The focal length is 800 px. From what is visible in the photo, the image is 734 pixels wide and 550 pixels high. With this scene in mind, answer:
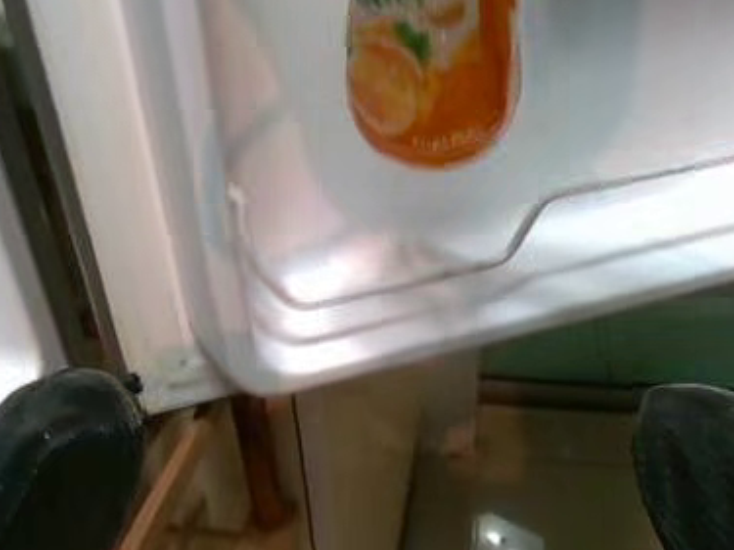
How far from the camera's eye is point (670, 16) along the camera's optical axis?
33.6cm

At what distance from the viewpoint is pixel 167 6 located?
0.224 metres

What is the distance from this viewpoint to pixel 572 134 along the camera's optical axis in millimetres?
351

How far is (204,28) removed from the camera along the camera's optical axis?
0.226 meters

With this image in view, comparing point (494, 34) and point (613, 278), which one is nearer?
point (494, 34)

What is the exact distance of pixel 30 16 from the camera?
0.265m

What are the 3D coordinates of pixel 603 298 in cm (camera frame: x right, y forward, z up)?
(9.4, 31.7, -1.0)

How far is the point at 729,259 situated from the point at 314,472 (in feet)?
1.057

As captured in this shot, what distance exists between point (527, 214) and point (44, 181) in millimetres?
206

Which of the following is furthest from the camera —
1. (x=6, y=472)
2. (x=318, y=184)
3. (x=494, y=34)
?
(x=318, y=184)

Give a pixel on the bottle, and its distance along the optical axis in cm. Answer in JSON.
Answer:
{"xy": [427, 34], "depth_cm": 25.2}

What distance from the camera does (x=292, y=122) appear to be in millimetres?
302

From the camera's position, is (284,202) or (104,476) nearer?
(104,476)

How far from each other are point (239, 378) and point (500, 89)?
0.135m

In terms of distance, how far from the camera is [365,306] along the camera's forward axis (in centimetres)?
29.9

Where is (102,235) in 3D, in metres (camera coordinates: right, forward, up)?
(-0.104, 0.309, 0.015)

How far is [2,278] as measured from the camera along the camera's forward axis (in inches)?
12.86

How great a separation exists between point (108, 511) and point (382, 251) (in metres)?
0.245
